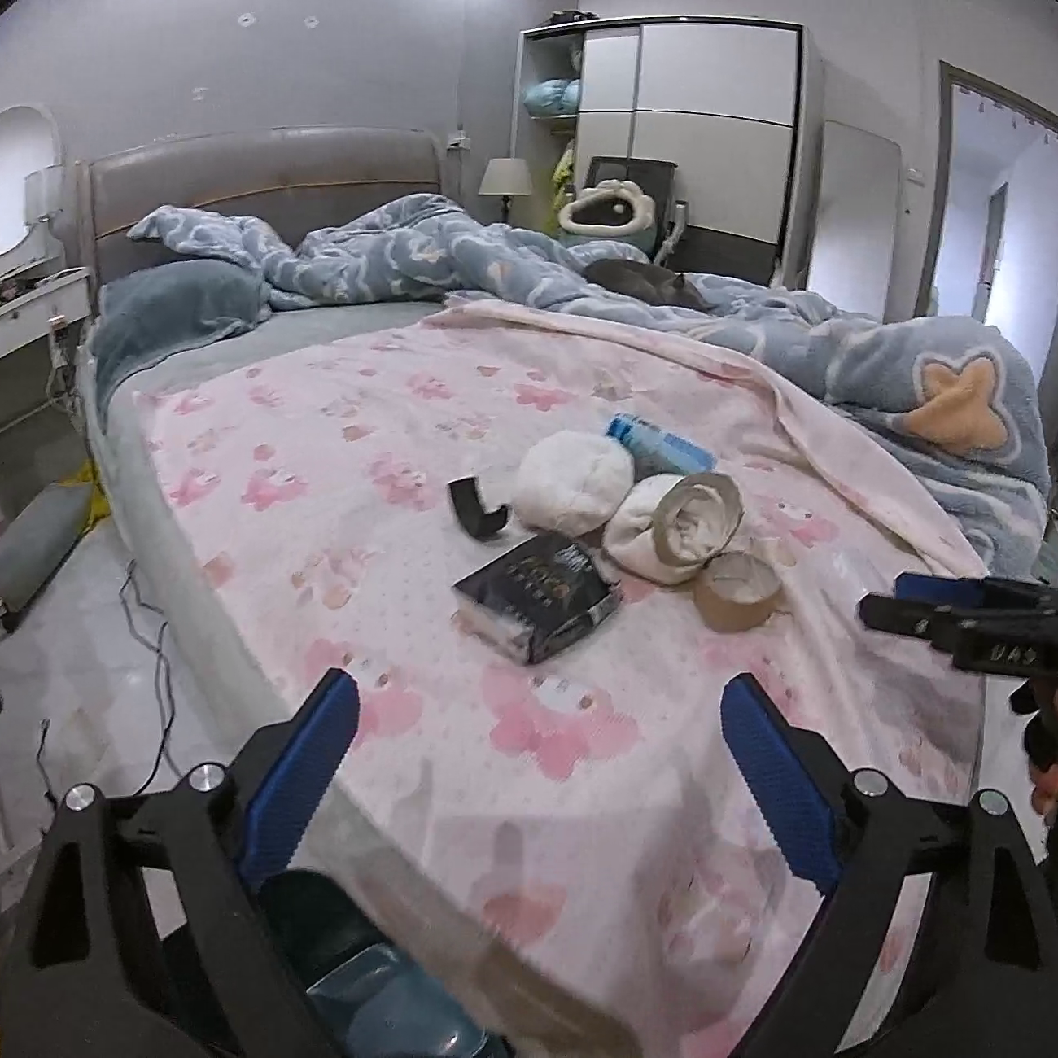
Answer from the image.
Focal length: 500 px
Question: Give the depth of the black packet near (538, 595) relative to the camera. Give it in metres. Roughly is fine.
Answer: ~0.24 metres

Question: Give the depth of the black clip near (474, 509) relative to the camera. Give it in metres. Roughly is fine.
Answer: ~0.31 metres

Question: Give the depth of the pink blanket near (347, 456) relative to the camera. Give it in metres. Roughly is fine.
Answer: ~0.38 metres

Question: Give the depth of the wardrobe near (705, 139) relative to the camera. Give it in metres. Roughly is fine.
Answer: ~1.58 metres

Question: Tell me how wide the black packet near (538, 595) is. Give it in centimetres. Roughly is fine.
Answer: ~7 centimetres

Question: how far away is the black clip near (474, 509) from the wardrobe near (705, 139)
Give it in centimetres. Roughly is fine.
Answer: ~229 centimetres

